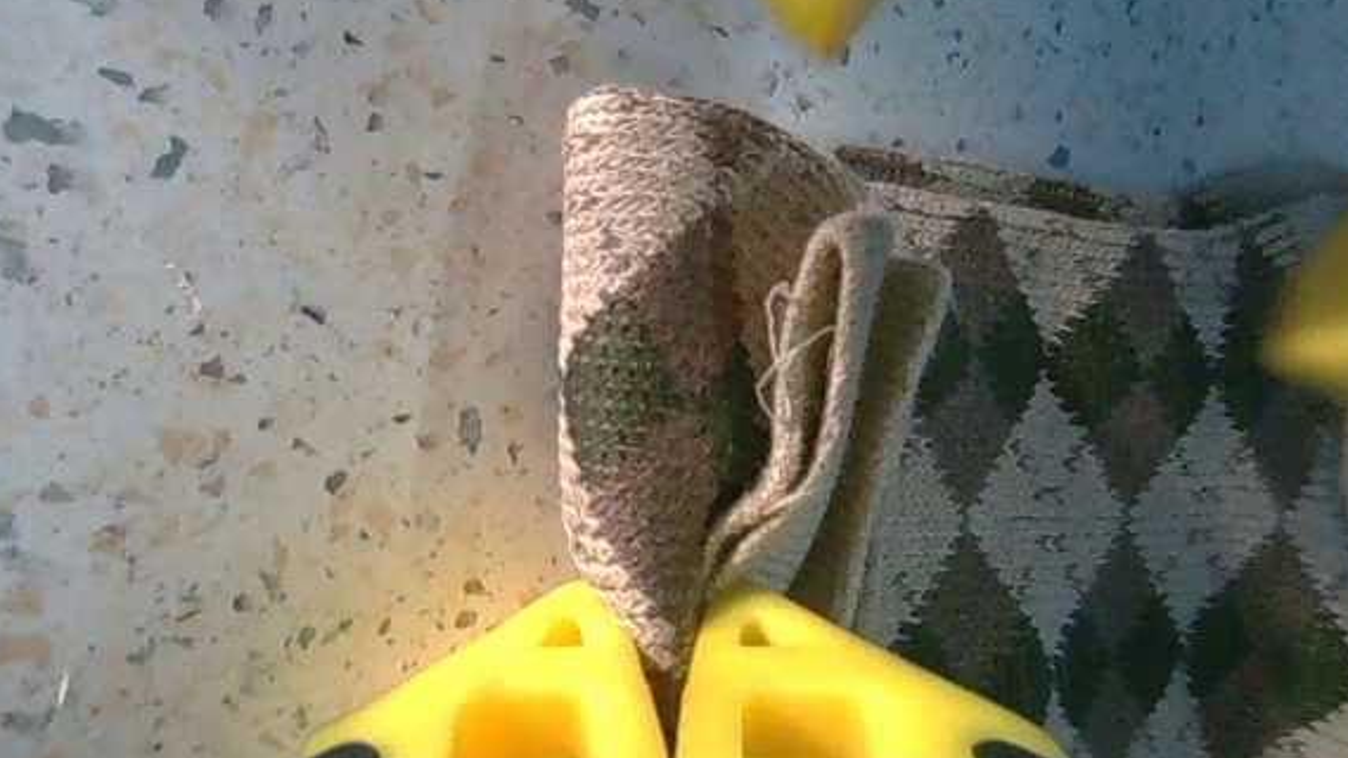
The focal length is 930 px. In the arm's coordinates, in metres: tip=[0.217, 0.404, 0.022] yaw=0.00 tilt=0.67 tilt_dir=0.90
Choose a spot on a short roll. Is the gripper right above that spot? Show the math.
Short roll: at (681, 358)
Where the gripper would land: (626, 610)
Offset right in the picture ≈ -0.003 m
Offset up in the picture ≈ 0.028 m
Picture right, in the arm's axes = (cos(yaw), sin(yaw)) = (cos(0.00), sin(0.00)) = (1.000, 0.000)
Picture up, in the arm's axes = (-sin(yaw), cos(yaw)) = (0.000, 1.000)
Move = offset right × picture right + offset up × picture up = -0.003 × (1.000, 0.000) + 0.028 × (0.000, 1.000) = (-0.003, 0.028) m
Goal = tip + move = (0.217, 0.404) + (-0.003, 0.028) = (0.214, 0.432) m
Length of the move = √((-0.003)² + 0.028²) = 0.028 m
Lined up (within 0.02 m)? 0.028 ≥ 0.02, so no
